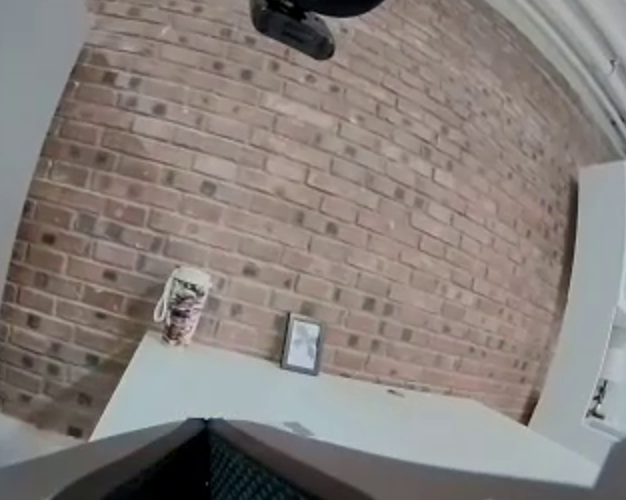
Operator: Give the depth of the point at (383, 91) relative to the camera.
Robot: 0.94 meters
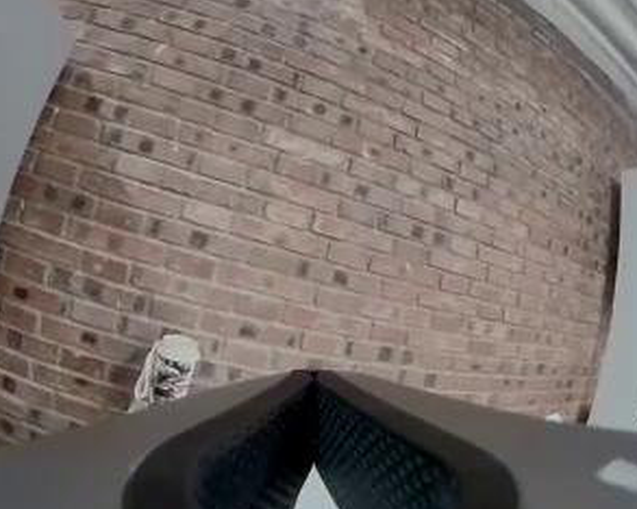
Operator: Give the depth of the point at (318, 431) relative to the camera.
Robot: 0.11 meters
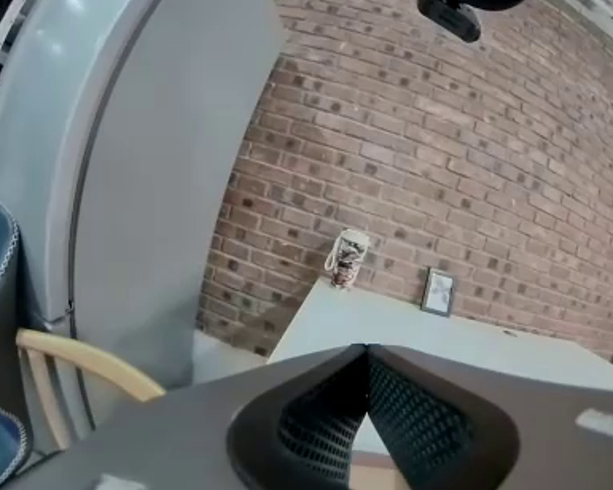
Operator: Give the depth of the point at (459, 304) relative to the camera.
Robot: 0.73 meters
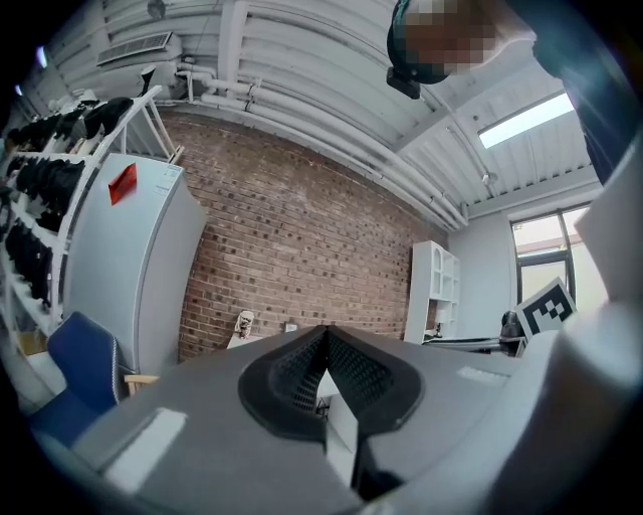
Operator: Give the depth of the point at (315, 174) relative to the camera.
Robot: 1.33 meters
